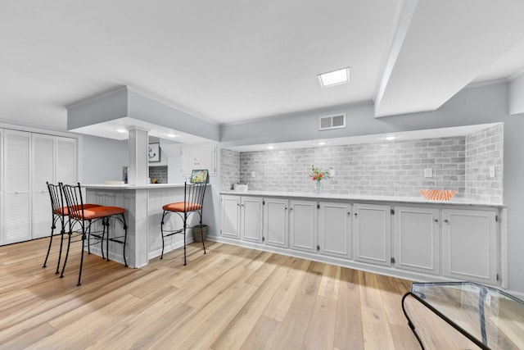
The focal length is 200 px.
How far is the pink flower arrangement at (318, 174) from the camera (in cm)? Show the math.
Edges: (309, 175), (330, 175)
Real size ≈ 35.3 cm
Size in pixels = 330 − 309 = 21 px
Depth = focal length × real size / size in pixels = 200 × 35.3 / 21 = 336.2 cm
